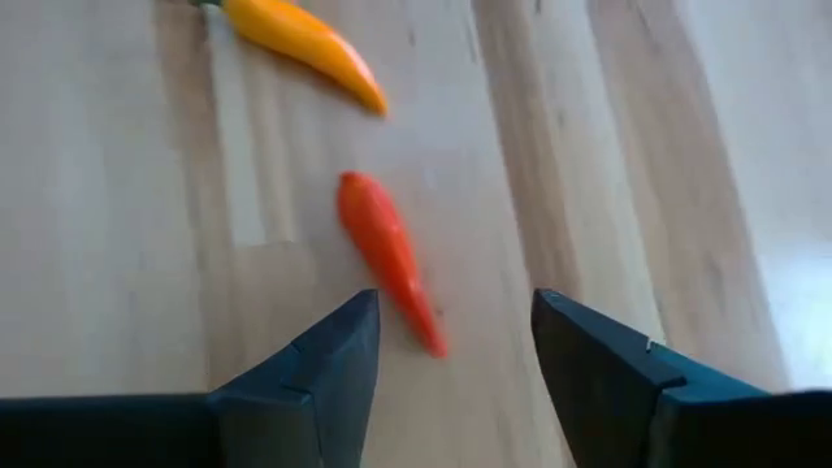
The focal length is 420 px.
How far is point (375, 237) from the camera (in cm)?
12.4
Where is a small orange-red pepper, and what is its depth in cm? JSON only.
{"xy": [371, 220], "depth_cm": 12.4}
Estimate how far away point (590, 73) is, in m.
0.152
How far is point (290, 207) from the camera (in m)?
0.127
